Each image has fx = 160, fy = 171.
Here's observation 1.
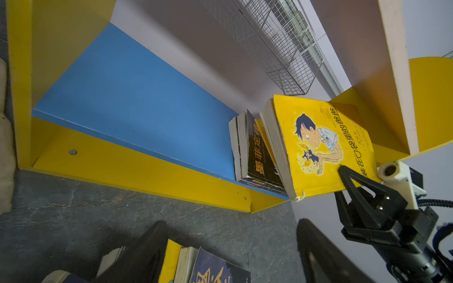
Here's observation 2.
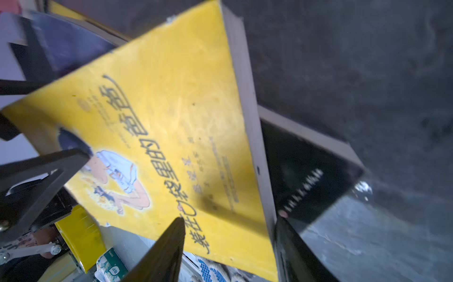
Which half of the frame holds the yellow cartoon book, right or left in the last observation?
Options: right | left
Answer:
left
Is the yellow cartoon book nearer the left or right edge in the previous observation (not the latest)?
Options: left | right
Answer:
right
